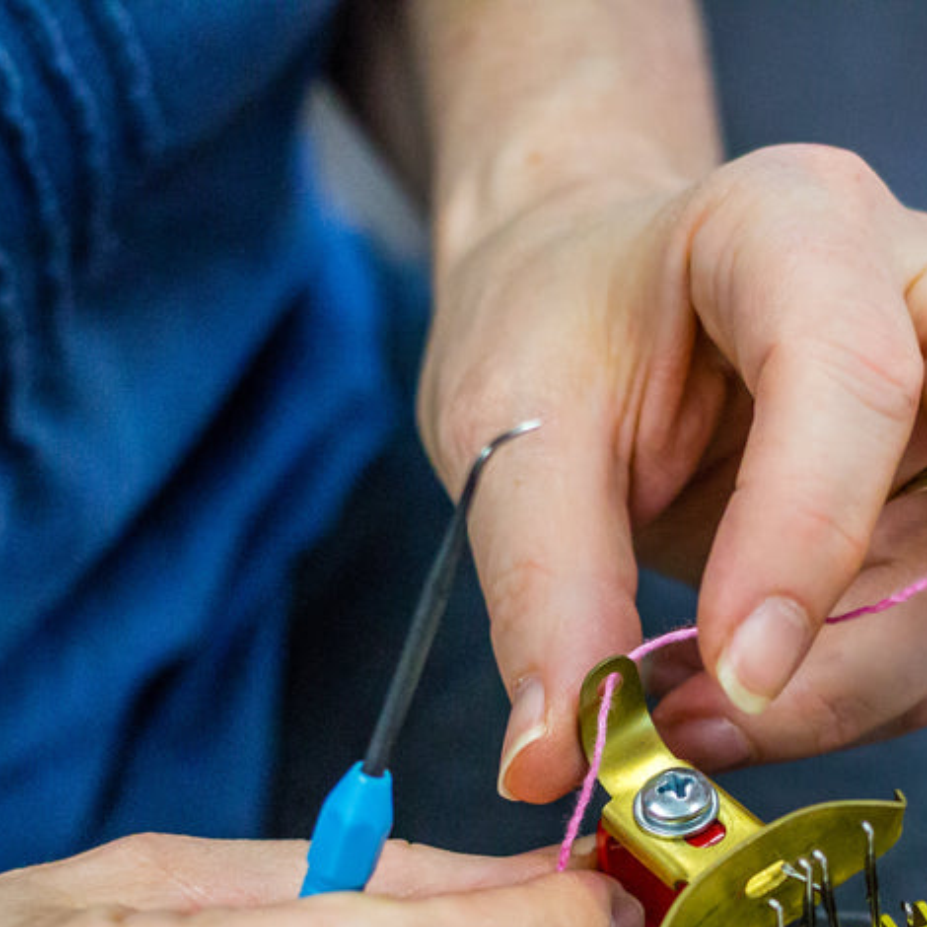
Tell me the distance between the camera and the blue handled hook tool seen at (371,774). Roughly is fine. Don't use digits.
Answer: thirty-two centimetres
